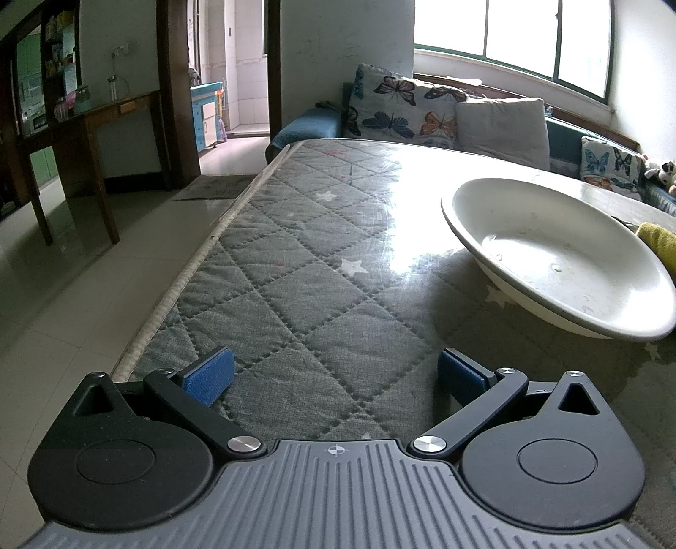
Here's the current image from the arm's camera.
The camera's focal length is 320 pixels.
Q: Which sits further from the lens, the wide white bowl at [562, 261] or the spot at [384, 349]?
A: the wide white bowl at [562, 261]
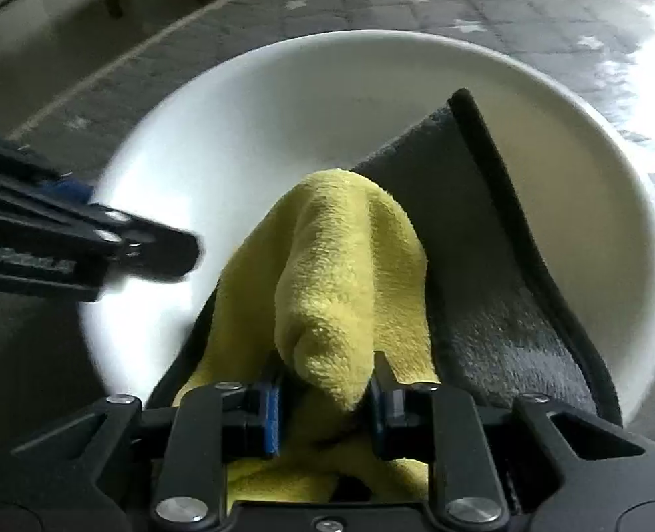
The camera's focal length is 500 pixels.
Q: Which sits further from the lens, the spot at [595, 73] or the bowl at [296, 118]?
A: the spot at [595, 73]
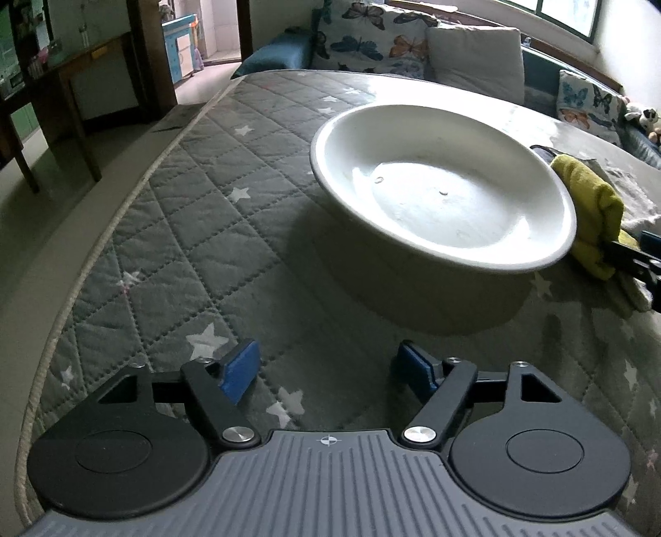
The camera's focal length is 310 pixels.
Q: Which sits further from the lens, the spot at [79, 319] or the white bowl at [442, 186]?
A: the white bowl at [442, 186]
